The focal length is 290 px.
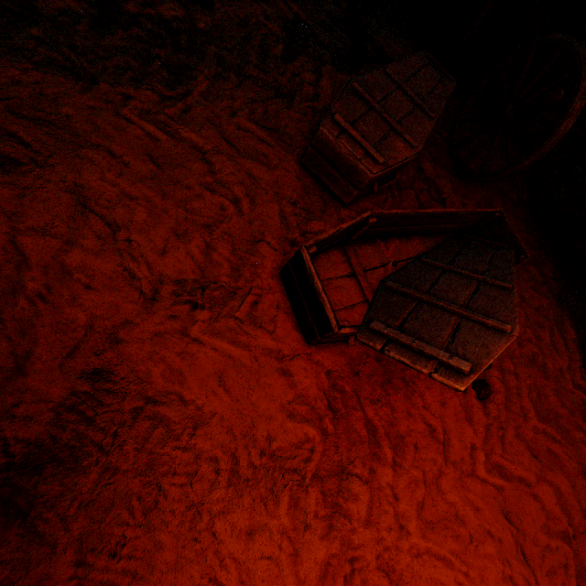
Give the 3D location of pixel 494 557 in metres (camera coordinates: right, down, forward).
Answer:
(1.17, 1.53, 1.70)

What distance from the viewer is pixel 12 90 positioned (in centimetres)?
156

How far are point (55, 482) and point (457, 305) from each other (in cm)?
196

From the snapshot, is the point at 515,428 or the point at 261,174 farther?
the point at 515,428

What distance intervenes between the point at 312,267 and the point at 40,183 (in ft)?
4.62

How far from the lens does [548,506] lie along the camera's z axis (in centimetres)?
199

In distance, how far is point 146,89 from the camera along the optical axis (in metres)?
1.86

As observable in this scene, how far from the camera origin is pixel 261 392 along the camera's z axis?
1.53m

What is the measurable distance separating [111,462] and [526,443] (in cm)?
264

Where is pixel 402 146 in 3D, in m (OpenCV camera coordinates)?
(0.79, -1.05, 2.11)

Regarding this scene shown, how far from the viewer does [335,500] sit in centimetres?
148

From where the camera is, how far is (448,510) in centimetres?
171

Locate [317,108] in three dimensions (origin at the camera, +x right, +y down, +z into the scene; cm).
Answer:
(20, -155, 247)

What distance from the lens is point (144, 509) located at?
1.19m

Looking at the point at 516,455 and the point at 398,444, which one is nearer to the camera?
the point at 398,444

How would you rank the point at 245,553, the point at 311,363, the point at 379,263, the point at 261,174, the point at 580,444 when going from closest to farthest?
the point at 245,553 → the point at 311,363 → the point at 261,174 → the point at 379,263 → the point at 580,444

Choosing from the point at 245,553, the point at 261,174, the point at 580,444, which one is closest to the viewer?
the point at 245,553

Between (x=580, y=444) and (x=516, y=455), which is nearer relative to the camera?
(x=516, y=455)

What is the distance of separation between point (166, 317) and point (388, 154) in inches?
69.5

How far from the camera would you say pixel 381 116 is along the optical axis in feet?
7.00

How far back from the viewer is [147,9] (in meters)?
2.08

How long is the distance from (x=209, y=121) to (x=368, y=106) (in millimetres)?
1139

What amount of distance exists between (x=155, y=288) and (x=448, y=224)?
2218 millimetres
